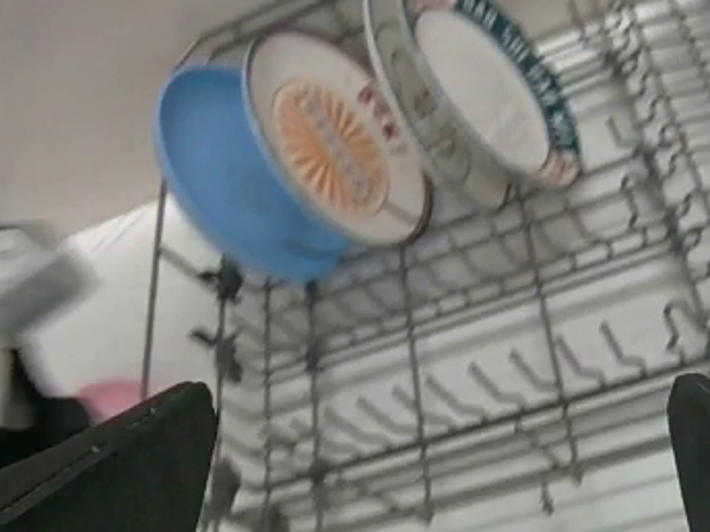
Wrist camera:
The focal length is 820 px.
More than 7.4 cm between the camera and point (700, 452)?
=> Yes
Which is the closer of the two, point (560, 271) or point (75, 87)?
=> Point (560, 271)
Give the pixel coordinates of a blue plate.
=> (228, 182)
